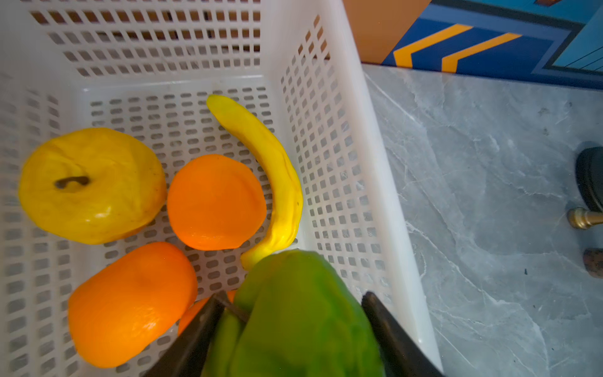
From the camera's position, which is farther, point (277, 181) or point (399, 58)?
point (399, 58)

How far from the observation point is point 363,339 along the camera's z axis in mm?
73

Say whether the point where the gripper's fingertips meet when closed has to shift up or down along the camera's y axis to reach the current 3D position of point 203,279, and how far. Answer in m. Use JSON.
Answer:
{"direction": "down", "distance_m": 0.031}

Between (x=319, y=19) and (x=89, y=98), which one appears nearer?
(x=319, y=19)

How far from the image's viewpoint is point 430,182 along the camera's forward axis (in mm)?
275

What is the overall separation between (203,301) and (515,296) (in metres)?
0.376

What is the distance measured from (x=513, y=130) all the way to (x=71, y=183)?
0.517 meters

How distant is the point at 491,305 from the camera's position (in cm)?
26.3

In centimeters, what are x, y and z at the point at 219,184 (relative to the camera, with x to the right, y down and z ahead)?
(-5.7, -0.1, 15.9)

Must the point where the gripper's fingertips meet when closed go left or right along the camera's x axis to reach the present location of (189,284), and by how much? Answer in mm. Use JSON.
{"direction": "left", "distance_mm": 71}

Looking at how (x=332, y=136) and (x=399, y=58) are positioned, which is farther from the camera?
(x=399, y=58)

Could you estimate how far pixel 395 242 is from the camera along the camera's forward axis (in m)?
0.139

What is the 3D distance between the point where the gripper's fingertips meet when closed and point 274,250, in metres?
0.102

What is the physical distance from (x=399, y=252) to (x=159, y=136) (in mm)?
231

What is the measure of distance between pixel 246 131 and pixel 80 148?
113 mm

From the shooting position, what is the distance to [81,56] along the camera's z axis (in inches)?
6.92

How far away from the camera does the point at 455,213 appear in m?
0.275

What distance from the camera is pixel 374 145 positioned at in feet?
0.474

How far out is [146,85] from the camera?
0.210m

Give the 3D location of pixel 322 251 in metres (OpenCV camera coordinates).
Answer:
(0.027, 0.061, 0.207)

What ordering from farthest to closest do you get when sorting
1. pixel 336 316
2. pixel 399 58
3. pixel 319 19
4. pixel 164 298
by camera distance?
pixel 399 58 → pixel 319 19 → pixel 164 298 → pixel 336 316

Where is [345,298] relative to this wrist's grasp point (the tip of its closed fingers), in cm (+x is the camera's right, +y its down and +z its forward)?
(1.9, -1.1, -1.8)

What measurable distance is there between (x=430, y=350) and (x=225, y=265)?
0.551ft

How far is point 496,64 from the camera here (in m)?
0.333

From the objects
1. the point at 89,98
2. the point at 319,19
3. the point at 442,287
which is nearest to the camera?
the point at 319,19

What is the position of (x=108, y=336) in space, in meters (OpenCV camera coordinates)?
(-0.109, 0.082, 0.123)

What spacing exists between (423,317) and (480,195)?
0.243 meters
